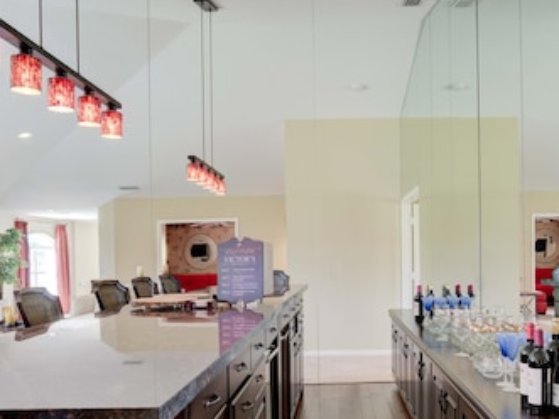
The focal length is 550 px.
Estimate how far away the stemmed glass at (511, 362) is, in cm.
223.4
